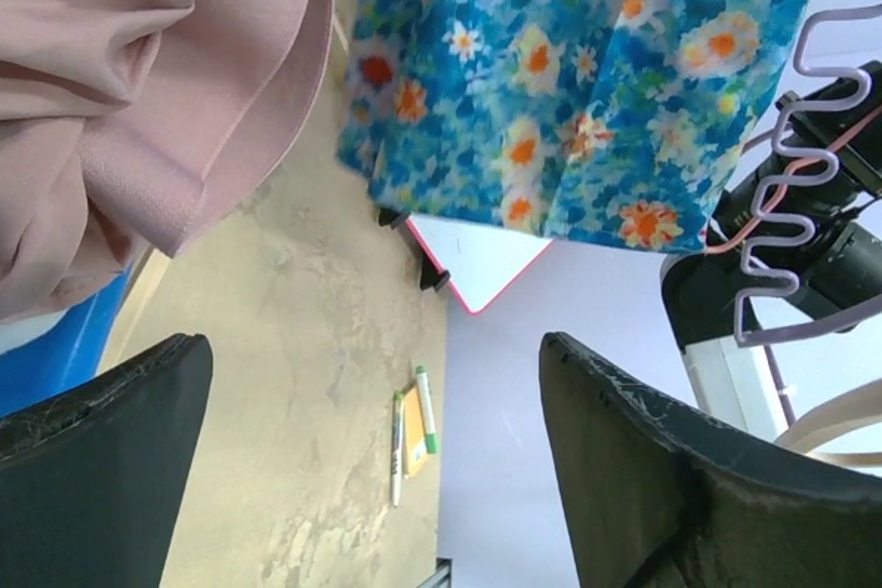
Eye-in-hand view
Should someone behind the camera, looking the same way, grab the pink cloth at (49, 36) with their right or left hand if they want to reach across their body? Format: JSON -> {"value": "right"}
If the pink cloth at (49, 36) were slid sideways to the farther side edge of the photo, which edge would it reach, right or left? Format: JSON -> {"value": "right"}
